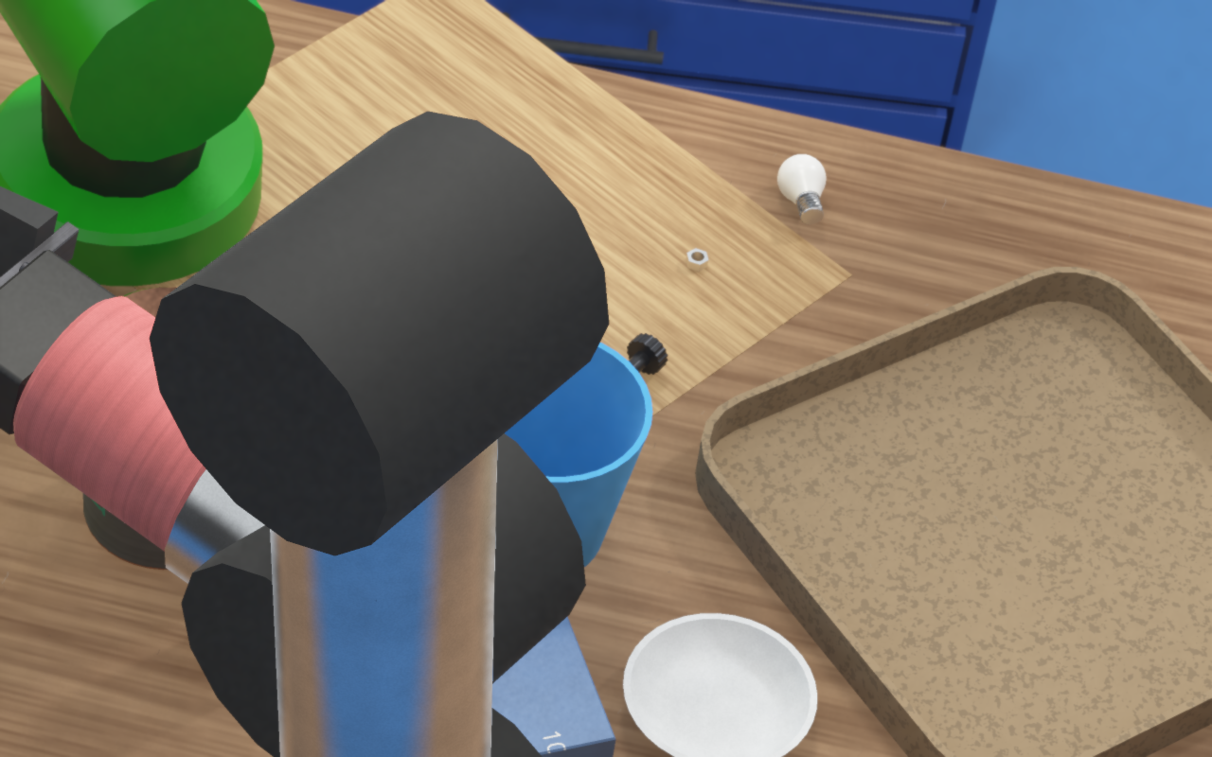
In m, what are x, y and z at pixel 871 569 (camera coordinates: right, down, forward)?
(0.119, 0.086, 1.578)

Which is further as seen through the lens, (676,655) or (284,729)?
(676,655)

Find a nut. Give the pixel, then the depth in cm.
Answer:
[697, 255], 170.1 cm

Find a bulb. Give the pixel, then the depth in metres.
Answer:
(803, 185), 1.718 metres

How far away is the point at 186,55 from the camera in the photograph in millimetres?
1568

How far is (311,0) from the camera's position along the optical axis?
9.783 feet

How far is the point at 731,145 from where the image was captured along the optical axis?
1.759 metres

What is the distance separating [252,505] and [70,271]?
0.217 m

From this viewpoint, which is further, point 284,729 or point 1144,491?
point 1144,491

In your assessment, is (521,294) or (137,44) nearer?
(521,294)

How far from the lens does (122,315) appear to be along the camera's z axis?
1256mm

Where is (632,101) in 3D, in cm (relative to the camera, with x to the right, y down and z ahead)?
(1.3, -14.0, 177.4)

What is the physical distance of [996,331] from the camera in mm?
1686

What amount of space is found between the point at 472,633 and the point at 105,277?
531 mm

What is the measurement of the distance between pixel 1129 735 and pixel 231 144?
51.1cm

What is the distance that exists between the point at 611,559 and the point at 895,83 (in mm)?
1495

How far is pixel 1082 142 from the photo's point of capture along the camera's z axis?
3165 millimetres

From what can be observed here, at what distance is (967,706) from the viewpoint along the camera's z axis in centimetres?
153.1

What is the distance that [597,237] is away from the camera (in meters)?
1.706
